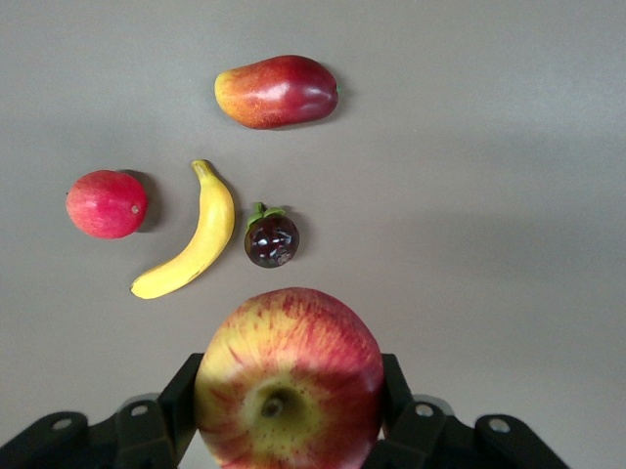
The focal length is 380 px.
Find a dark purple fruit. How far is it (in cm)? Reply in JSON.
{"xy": [270, 240], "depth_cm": 40.1}
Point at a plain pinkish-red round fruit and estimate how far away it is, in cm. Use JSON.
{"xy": [107, 203], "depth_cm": 39.4}
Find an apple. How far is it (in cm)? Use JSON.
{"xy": [289, 381], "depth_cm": 12.1}
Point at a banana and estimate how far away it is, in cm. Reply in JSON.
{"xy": [193, 238], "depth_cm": 43.3}
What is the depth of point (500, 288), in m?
0.438
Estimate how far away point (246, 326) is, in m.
0.127
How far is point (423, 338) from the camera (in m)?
0.471
